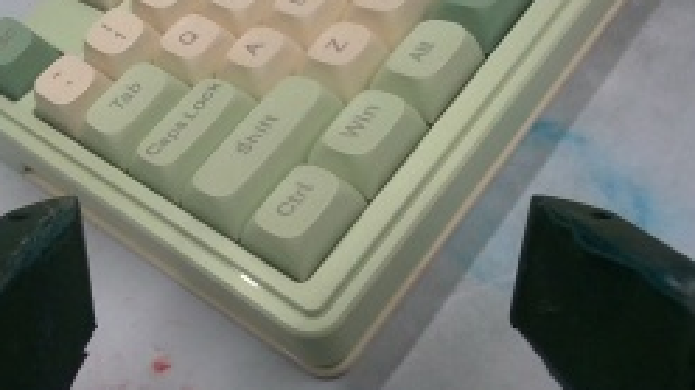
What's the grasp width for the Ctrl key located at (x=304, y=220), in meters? 0.022 m
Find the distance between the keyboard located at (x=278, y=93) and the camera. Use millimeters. 141 mm
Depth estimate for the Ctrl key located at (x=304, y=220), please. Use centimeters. 12.3 cm
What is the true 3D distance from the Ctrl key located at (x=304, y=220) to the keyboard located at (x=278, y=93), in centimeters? 3.6 cm
